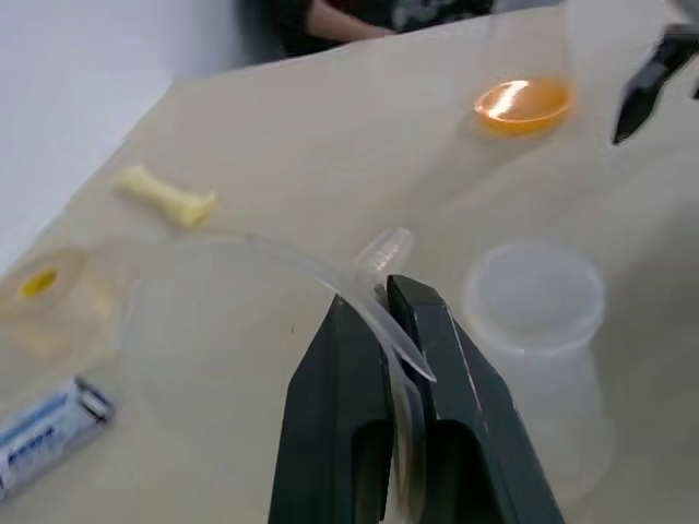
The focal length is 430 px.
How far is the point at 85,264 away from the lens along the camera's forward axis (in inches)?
14.54

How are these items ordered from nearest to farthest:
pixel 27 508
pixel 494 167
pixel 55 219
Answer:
1. pixel 27 508
2. pixel 494 167
3. pixel 55 219

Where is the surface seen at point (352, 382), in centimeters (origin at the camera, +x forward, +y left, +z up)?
(6.1, 0.0, -1.7)

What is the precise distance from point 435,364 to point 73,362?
1.234ft

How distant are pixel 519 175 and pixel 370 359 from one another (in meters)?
0.35

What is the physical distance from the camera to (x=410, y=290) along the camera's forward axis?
80 millimetres

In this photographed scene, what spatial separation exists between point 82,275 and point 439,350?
0.38 meters

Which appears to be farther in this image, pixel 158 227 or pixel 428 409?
pixel 158 227

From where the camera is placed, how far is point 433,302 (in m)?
0.08

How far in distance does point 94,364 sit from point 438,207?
0.31 m

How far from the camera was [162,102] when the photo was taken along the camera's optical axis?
755 millimetres

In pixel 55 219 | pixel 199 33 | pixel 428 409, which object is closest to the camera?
pixel 428 409

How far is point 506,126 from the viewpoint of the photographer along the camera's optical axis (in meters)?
0.42

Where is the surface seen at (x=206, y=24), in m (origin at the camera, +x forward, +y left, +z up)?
(0.845, 0.281, 0.477)

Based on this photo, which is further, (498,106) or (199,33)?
(199,33)

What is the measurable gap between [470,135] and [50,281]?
41.2 centimetres

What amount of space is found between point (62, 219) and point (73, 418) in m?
0.35

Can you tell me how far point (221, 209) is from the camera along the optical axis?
458 millimetres

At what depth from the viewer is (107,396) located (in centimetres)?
31.2

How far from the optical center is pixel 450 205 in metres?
0.37

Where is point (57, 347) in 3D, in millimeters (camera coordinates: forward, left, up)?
(367, 251, -71)

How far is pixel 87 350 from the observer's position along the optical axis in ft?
1.16

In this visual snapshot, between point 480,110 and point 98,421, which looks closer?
point 98,421
